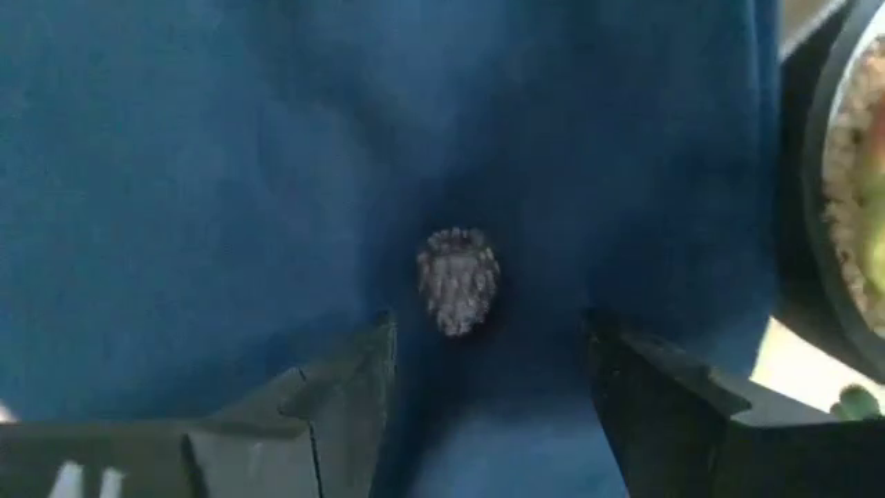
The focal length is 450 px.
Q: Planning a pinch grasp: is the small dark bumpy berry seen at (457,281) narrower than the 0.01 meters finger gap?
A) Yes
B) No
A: B
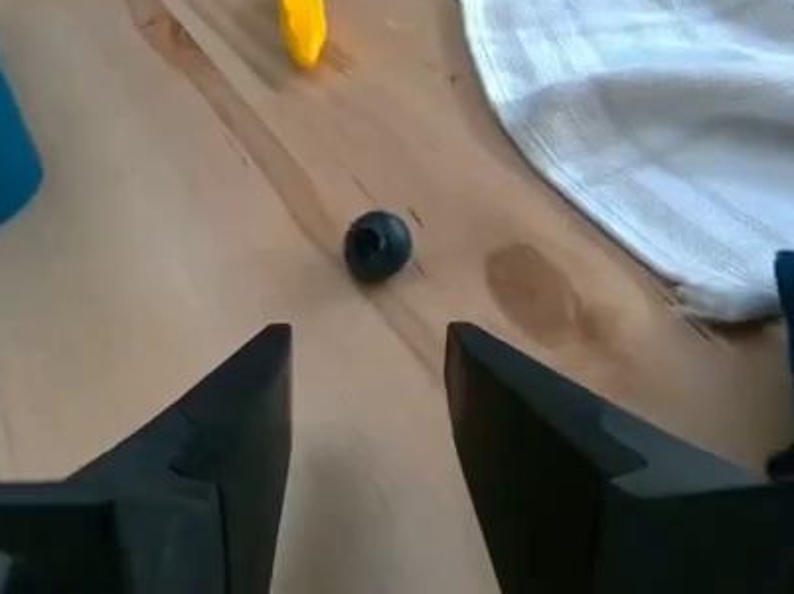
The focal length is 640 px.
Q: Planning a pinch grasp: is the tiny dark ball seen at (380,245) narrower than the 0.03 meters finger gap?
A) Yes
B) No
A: A
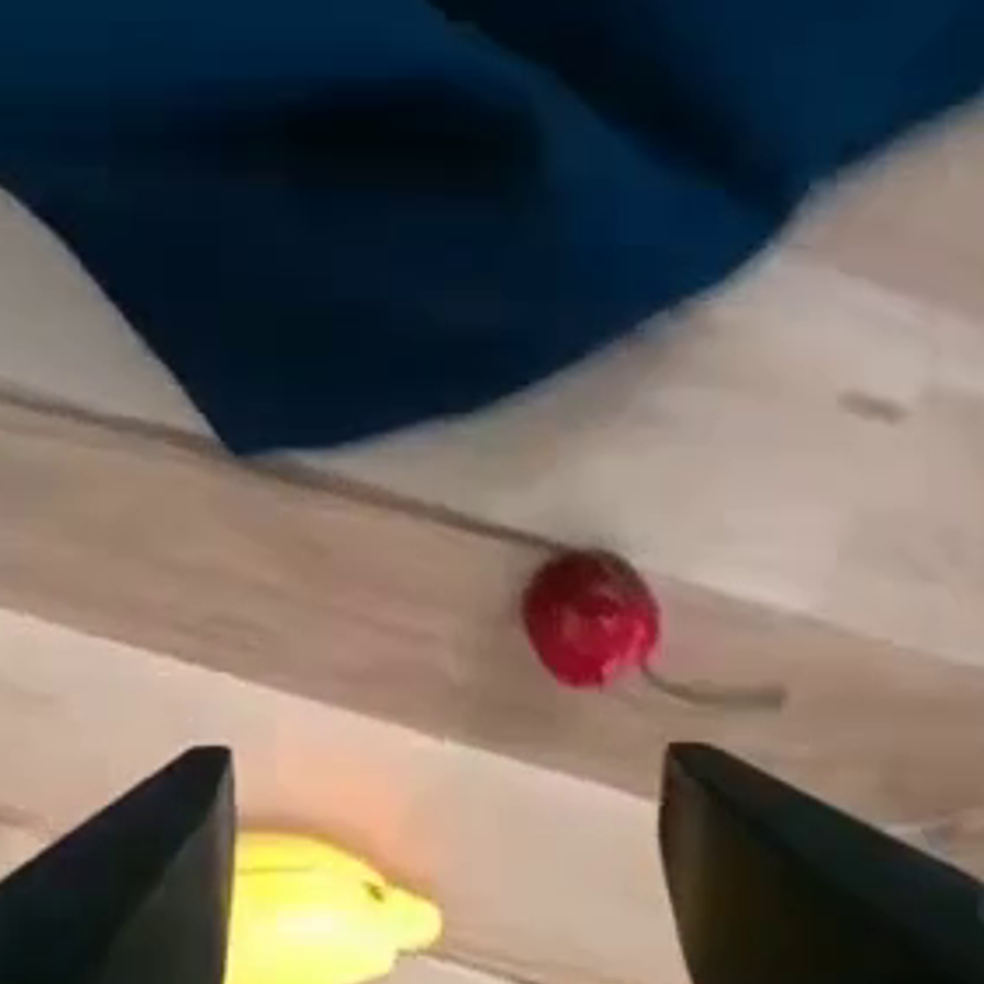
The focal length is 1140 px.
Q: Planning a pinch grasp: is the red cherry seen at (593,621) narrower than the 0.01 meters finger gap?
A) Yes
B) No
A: B
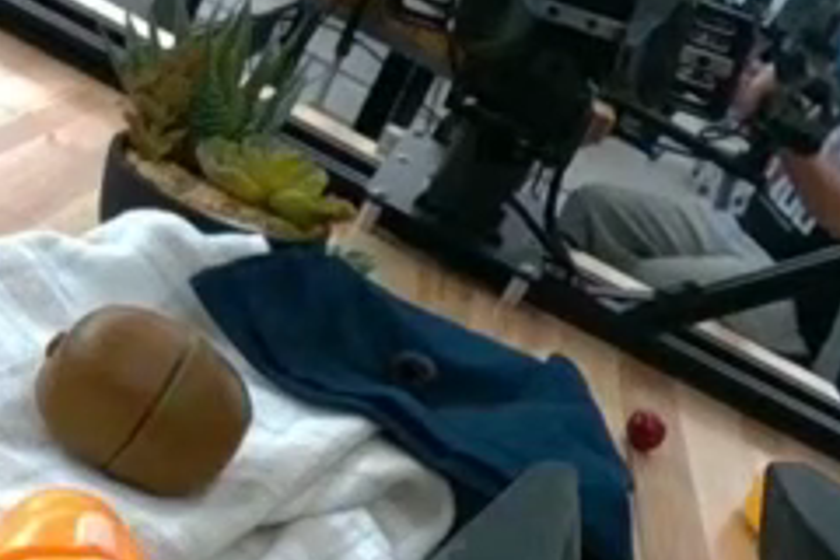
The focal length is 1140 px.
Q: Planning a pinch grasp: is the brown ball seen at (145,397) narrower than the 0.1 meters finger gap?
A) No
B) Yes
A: B
